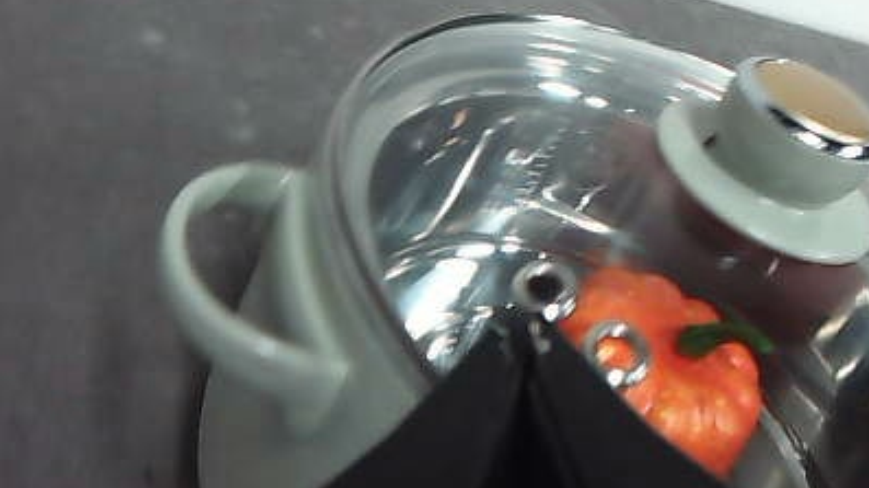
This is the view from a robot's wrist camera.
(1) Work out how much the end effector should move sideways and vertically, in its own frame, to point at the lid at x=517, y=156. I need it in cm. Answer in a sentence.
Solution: Shift 0.2 cm to the left and 6.0 cm down.
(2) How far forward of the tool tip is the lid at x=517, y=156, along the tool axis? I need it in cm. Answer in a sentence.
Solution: The lid at x=517, y=156 is 22.6 cm ahead.
